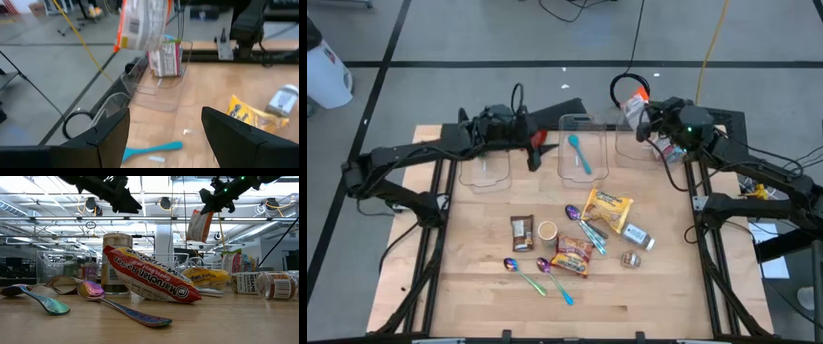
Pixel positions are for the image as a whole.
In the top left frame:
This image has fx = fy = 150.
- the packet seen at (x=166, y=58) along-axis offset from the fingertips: 404 millimeters.
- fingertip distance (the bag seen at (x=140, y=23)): 243 millimeters.
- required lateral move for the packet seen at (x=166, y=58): Right.
